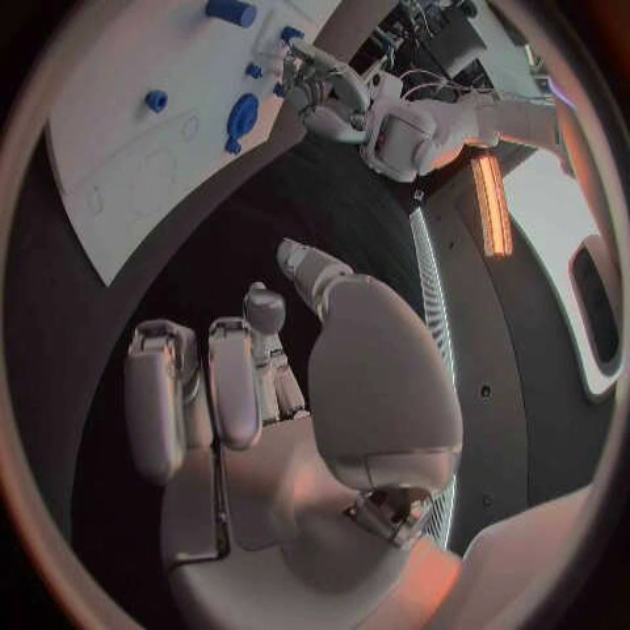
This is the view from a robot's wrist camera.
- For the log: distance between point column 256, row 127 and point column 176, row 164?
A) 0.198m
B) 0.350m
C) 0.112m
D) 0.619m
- A
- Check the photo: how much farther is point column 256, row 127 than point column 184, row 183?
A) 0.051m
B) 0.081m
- B
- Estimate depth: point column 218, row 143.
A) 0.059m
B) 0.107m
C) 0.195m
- C
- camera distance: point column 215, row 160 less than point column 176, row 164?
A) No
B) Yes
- A
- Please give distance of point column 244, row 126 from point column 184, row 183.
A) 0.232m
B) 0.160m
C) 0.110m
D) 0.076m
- C
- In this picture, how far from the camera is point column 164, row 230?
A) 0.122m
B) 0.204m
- B
